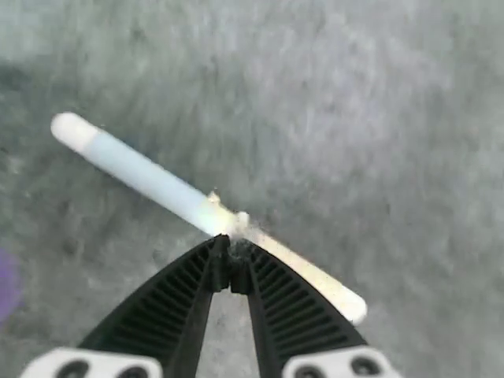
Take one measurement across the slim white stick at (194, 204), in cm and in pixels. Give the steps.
True span ≈ 14.6 cm
Opposite edges: (53, 119), (366, 309)
Span in pixels = √((366 − 53)² + (309 − 119)²) = 366 px
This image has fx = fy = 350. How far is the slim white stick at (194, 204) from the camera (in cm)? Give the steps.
Depth = focal length × true span ÷ span in pixels = 350 × 14.6 ÷ 366 = 14.0 cm
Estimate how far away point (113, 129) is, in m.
0.136
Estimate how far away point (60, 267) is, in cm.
14.3
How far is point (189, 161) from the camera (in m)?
0.140
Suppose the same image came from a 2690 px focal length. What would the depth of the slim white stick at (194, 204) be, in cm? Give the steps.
Depth = focal length × true span ÷ span in pixels = 2690 × 14.6 ÷ 366 = 107.3 cm
